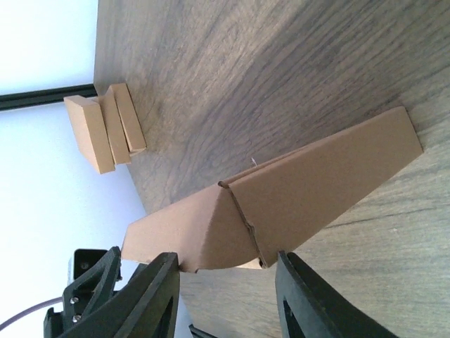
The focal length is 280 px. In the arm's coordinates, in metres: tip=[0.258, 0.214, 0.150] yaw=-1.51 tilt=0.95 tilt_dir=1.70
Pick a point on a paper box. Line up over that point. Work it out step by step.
Paper box: pixel (260, 213)
Going straight down, the gripper lands at: (412, 163)
Error right in the picture ≈ -0.002 m
Error up in the picture ≈ 0.016 m (as if seen from straight overhead; perspective puts the point's pixel below the landing spot)
Picture right, in the arm's axes = (cos(yaw), sin(yaw)) = (cos(-1.51), sin(-1.51)) = (0.061, -0.998)
Picture up, in the arm's axes = (-sin(yaw), cos(yaw)) = (0.998, 0.061)
Move = error right × picture right + error up × picture up = -0.002 × (0.061, -0.998) + 0.016 × (0.998, 0.061) = (0.016, 0.003) m
New position = tip + move = (0.258, 0.214) + (0.016, 0.003) = (0.274, 0.217) m
Length of the move = √(0.016² + 0.003²) = 0.016 m
Lined up before the move (within 0.02 m)? 0.016 < 0.02, so yes
